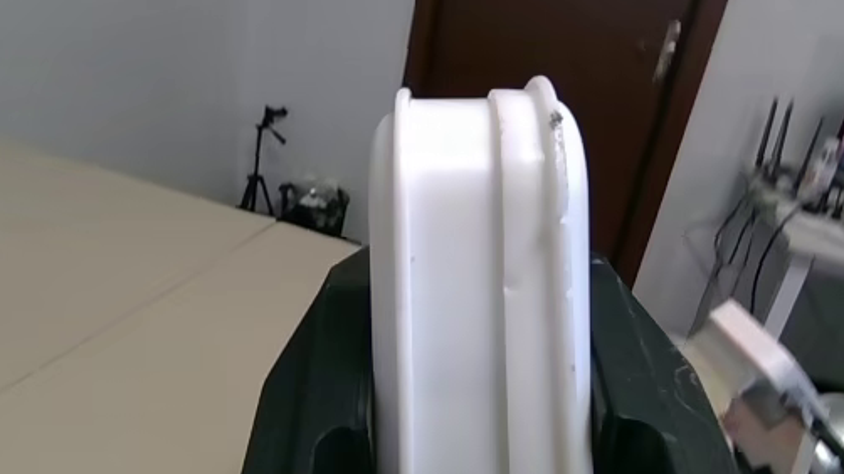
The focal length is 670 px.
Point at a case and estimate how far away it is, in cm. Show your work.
Location: (486, 303)
Edges: (372, 309), (587, 302)
Span in the image = sqrt((587 - 372)^2 + (309 - 302)^2) = 215 px
Real span: about 2.8 cm
Depth = focal length * real span / span in the image = 670 * 2.8 / 215 = 8.7 cm
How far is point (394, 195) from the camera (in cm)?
8.5
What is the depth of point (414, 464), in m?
0.082
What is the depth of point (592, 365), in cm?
8.6
